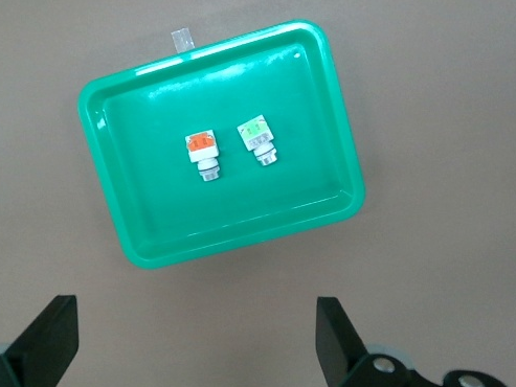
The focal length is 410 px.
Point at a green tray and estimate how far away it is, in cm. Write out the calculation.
Pixel: (273, 72)
Endpoints: (100, 182), (344, 112)
Span in pixels = sqrt((344 - 100)^2 + (182 - 112)^2) = 254 px
True span ≈ 32.7 cm
Depth = focal length * true span / span in pixels = 410 * 32.7 / 254 = 52.8 cm
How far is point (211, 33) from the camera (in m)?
0.53
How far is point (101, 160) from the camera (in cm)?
53.2
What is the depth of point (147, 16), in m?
0.54
